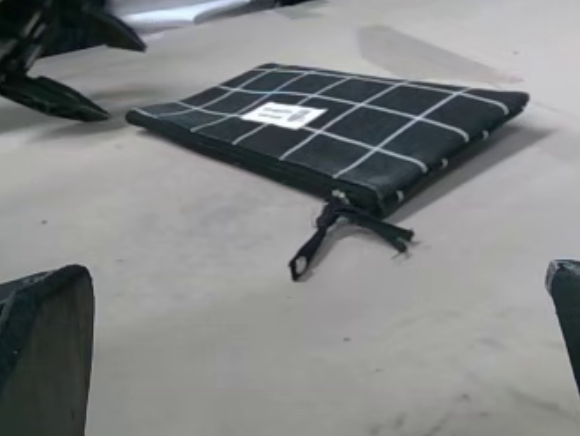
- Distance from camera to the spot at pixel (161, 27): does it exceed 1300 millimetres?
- No.
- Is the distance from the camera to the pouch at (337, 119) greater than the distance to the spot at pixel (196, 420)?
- Yes.
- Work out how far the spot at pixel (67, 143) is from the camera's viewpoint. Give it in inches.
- 18.1 inches.
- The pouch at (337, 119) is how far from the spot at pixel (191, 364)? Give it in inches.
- 7.6 inches.
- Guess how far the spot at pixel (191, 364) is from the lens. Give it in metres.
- 0.248 metres.
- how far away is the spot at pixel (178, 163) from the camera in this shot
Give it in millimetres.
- 411 millimetres.
